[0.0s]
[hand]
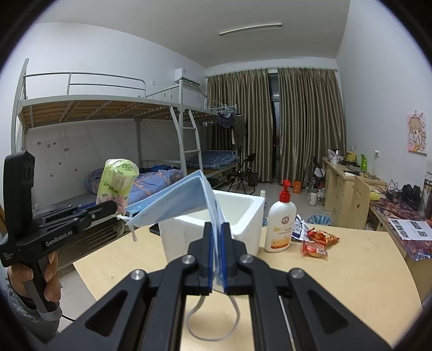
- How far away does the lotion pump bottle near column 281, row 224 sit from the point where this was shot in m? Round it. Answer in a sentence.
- The lotion pump bottle near column 281, row 224 appears at a camera distance of 0.4 meters.
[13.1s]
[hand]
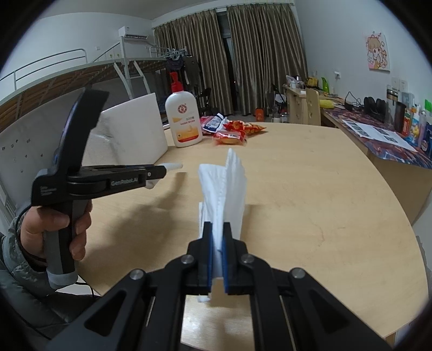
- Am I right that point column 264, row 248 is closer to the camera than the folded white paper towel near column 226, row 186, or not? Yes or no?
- No
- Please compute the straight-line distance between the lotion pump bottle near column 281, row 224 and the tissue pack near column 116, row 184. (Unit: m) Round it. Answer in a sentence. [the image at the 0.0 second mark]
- From the lotion pump bottle near column 281, row 224 to the tissue pack near column 116, row 184 it is 0.4 meters.
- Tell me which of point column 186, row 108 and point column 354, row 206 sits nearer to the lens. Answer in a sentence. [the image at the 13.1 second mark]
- Comparing how far point column 186, row 108 and point column 354, row 206 are from the camera, the nearer is point column 354, row 206.
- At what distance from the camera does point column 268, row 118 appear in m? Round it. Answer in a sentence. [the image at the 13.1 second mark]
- The scene depth at point column 268, row 118 is 3.0 meters.
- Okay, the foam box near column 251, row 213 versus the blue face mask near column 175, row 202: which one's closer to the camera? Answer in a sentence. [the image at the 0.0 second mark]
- In the depth comparison of the foam box near column 251, row 213 and the blue face mask near column 175, row 202, the closer one is the blue face mask.
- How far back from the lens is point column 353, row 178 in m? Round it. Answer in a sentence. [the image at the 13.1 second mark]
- Along the camera's viewing axis, point column 353, row 178 is 0.2 meters out.
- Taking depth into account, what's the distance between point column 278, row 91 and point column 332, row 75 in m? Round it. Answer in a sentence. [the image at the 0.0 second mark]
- Measured point to point, point column 278, row 91 and point column 332, row 75 are 1.4 meters apart.
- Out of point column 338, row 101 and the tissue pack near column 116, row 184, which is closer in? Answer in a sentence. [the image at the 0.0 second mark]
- Between point column 338, row 101 and the tissue pack near column 116, row 184, the one more in the foreground is the tissue pack near column 116, row 184.
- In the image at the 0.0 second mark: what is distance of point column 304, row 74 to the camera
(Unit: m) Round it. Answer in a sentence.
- Point column 304, row 74 has a depth from the camera of 2.7 meters.
